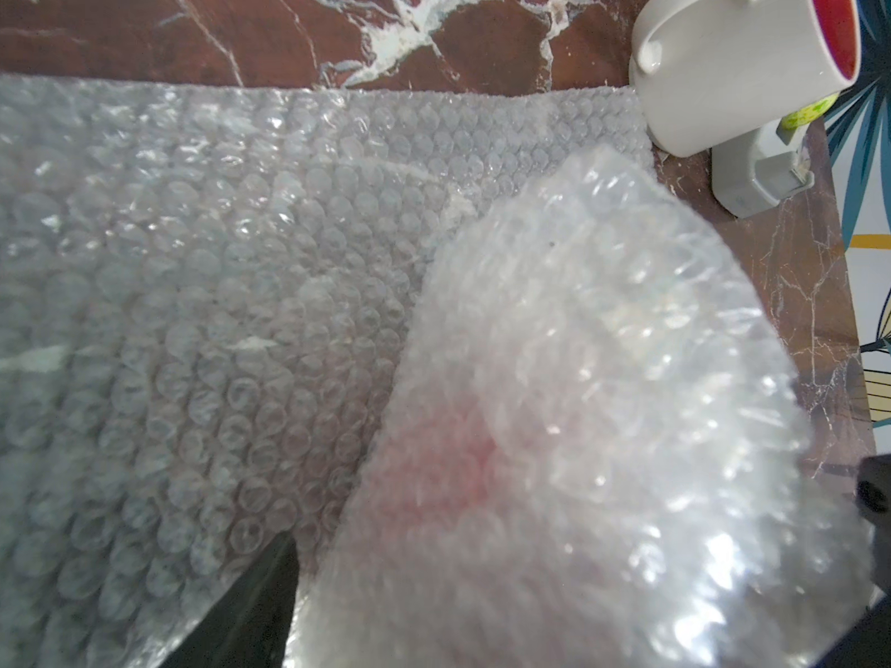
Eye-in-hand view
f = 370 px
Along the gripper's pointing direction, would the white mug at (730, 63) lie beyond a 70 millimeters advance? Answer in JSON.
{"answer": true}
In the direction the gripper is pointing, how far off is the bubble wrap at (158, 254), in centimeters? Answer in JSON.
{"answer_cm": 4.4}
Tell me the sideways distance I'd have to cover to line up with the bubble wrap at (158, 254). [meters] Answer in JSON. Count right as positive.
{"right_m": -0.076}
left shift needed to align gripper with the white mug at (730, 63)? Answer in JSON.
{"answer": false}
